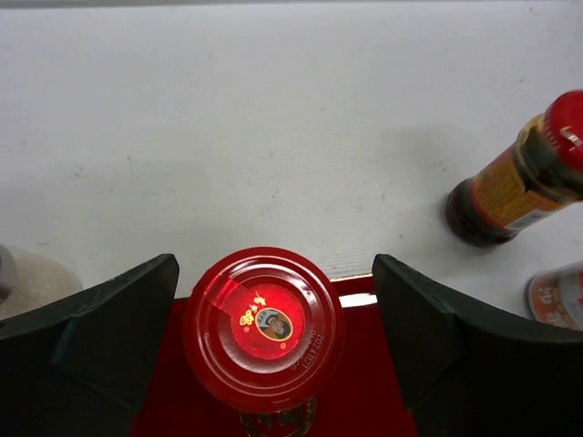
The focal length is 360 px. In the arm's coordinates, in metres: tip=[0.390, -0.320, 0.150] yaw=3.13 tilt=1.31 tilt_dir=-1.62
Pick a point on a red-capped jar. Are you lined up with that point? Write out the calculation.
Red-capped jar: at (264, 320)
Spot straight below the gripper: (272, 265)
Offset right in the image: about -0.003 m
Offset up in the image: about -0.023 m
Image right, in the arm's axes = (cos(yaw), sin(yaw)) = (cos(3.13), sin(3.13)) = (-1.000, 0.012)
Image up, in the arm's axes = (-sin(yaw), cos(yaw)) = (-0.012, -1.000)
Move = offset right * image right + offset up * image up = -0.003 * (-1.000, 0.012) + (-0.023) * (-0.012, -1.000) = (0.003, 0.023) m
New position = tip + move = (0.390, -0.320) + (0.003, 0.023) = (0.393, -0.297) m
Length of the move = sqrt(0.003^2 + 0.023^2) = 0.023 m
Lined up (within 0.02 m)? 0.023 >= 0.02, so no
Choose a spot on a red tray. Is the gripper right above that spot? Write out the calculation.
Red tray: at (359, 402)
Spot straight below the gripper: (272, 265)
Offset right in the image: about 0.080 m
Offset up in the image: about -0.059 m
Image right, in the arm's axes = (cos(yaw), sin(yaw)) = (cos(3.13), sin(3.13)) = (-1.000, 0.012)
Image up, in the arm's axes = (-sin(yaw), cos(yaw)) = (-0.012, -1.000)
Move = offset right * image right + offset up * image up = 0.080 * (-1.000, 0.012) + (-0.059) * (-0.012, -1.000) = (-0.079, 0.060) m
New position = tip + move = (0.390, -0.320) + (-0.079, 0.060) = (0.311, -0.260) m
Length of the move = sqrt((-0.079)^2 + 0.060^2) = 0.099 m
Lined up (within 0.02 m)? 0.099 >= 0.02, so no
